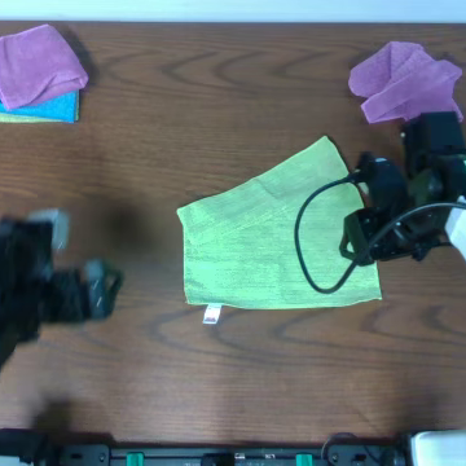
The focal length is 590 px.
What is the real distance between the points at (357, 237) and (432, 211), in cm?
15.1
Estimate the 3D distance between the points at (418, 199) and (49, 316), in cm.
40.3
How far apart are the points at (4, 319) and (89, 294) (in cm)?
10.9
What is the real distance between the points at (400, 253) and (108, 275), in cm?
35.0
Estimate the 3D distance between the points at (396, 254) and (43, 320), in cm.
41.7
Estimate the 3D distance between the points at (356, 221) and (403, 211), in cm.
6.0
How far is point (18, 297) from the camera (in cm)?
60.7
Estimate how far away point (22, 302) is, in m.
0.606
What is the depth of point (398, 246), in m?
0.702
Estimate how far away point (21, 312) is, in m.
0.598
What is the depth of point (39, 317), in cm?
62.3
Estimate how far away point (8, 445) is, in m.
0.681
